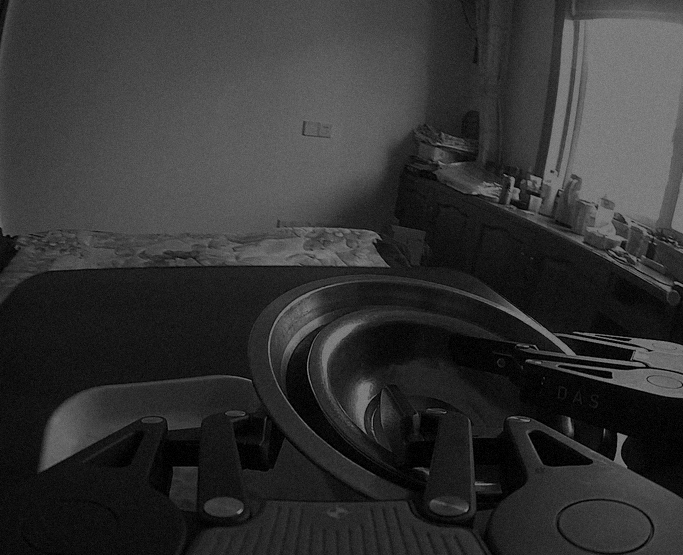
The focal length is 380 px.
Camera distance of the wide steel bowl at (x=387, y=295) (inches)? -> 8.4
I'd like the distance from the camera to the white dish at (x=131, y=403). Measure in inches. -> 8.3
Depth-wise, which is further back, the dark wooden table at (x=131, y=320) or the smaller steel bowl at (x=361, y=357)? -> dark wooden table
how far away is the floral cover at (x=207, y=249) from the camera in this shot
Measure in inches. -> 51.0
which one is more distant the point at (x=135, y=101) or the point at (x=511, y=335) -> point at (x=135, y=101)
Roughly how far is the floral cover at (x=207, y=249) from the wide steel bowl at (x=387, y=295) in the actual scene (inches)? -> 47.2
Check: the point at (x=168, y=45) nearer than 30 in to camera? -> no
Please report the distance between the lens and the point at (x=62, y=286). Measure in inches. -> 15.1
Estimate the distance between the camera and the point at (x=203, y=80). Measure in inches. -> 70.3
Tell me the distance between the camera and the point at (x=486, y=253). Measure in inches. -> 67.5
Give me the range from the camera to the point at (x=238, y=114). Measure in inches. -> 76.1
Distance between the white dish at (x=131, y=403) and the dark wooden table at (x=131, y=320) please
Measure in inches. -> 6.3
